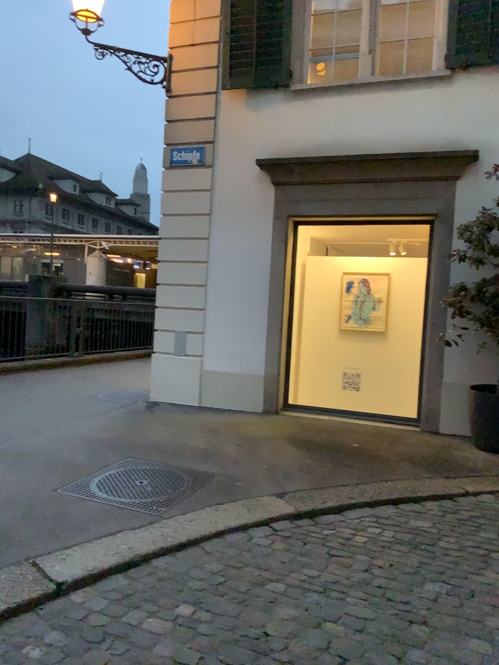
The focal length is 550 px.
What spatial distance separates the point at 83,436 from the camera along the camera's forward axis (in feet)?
15.5

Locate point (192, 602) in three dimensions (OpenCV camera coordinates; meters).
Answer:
(-0.25, 1.23, 2.44)

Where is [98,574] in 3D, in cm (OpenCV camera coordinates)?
(-72, 119, 264)

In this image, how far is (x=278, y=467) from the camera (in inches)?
167

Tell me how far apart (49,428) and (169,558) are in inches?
97.2

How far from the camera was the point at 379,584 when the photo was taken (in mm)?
2605

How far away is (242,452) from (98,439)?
122 cm

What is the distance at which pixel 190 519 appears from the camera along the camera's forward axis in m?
3.25

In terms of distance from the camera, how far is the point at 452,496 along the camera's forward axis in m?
3.85

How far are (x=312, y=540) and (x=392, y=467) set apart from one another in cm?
150

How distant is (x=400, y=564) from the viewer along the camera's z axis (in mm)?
2822

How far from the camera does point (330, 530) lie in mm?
3211

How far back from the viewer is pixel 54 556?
2.76m

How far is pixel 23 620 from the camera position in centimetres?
231

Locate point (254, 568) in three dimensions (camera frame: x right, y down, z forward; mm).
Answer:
(31, 1209, 2732)
